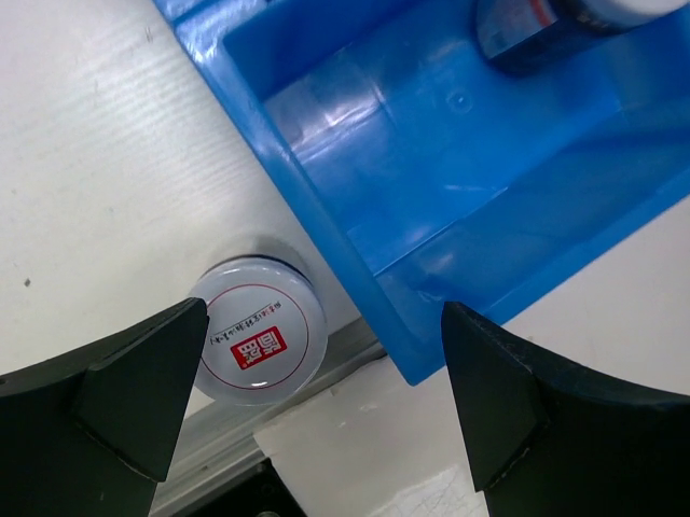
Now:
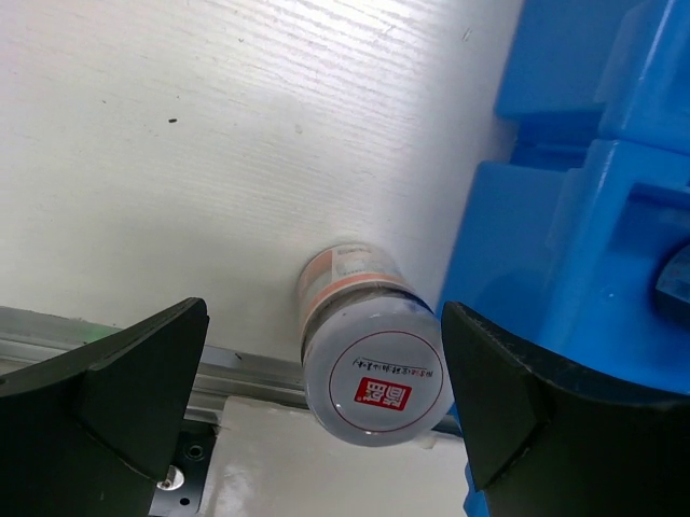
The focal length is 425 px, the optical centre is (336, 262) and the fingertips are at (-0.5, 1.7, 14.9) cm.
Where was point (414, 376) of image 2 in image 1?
[268, 316]
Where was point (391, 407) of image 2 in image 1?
[276, 352]
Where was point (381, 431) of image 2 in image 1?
[286, 377]
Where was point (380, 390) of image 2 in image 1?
[252, 346]
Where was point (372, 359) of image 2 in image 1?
[222, 329]
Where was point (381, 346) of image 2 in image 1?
[218, 315]
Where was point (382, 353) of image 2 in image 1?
[225, 320]
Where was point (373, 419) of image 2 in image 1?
[272, 372]
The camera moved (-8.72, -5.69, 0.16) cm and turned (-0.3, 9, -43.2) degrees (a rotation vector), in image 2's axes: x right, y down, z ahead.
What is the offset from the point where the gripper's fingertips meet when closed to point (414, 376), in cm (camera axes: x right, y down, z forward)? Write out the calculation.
Match in image 1: (268, 316)
Lens distortion: small
Without the rotation = (268, 316) rotated by (0.3, -9, 43.2) degrees = (185, 228)
Shift in x = 185 − 414 = -229 px
Pixels from centre = 185 − 336 = -151 px
Depth = (focal length × move right − pixels from centre × move ahead) ÷ shift = (425 × (-8.72) − (-151) × 0.16) ÷ (-229) = (-3706 − (-24.16)) ÷ (-229) = -3681.84 ÷ (-229) = 16.1 cm
Right of the camera = (x − centre x) × depth ÷ focal length = (414 − 336) × 16.1 ÷ 425 = 3.0 cm
Down from the camera = (y − centre y) × depth ÷ focal length = (376 − 262) × 16.1 ÷ 425 = 4.3 cm
Offset = (right, down, depth) − fingertips = (3.0, 4.3, 16.1) − (-0.5, 1.7, 14.9) = (3.5, 2.6, 1.2) cm
Between the fingers? no
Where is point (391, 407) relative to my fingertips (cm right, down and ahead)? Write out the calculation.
Match in image 1: (276, 352)
Lens distortion: small
Without the rotation = (276, 352) rotated by (0.3, -9, 43.2) degrees = (165, 261)
Shift in x = 165 − 391 = -226 px
Pixels from centre = 165 − 336 = -171 px
Depth = (focal length × move right − pixels from centre × move ahead) ÷ shift = (425 × (-8.72) − (-171) × 0.16) ÷ (-226) = (-3706 − (-27.36)) ÷ (-226) = -3678.64 ÷ (-226) = 16.3 cm
Right of the camera = (x − centre x) × depth ÷ focal length = (391 − 336) × 16.3 ÷ 425 = 2.1 cm
Down from the camera = (y − centre y) × depth ÷ focal length = (407 − 262) × 16.3 ÷ 425 = 5.6 cm
Offset = (right, down, depth) − fingertips = (2.1, 5.6, 16.3) − (-0.5, 1.7, 14.9) = (2.6, 3.9, 1.4) cm
Between the fingers? no
